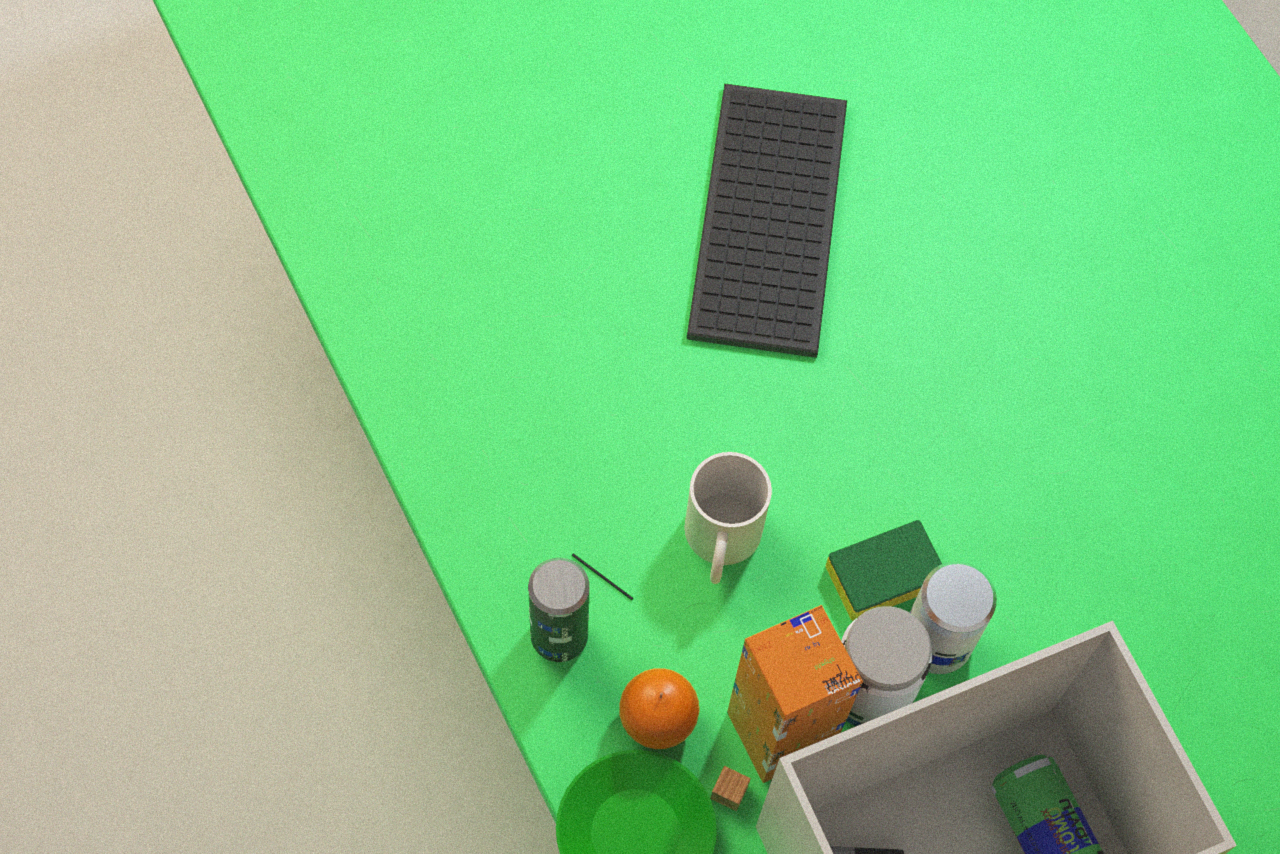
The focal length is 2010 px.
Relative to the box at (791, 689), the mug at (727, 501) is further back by 0.29 metres.
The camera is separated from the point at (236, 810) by 2.42 metres.
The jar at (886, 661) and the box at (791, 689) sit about 0.13 metres from each other.
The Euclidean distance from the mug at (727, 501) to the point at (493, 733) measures 0.69 metres.
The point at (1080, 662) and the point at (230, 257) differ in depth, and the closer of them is the point at (1080, 662).
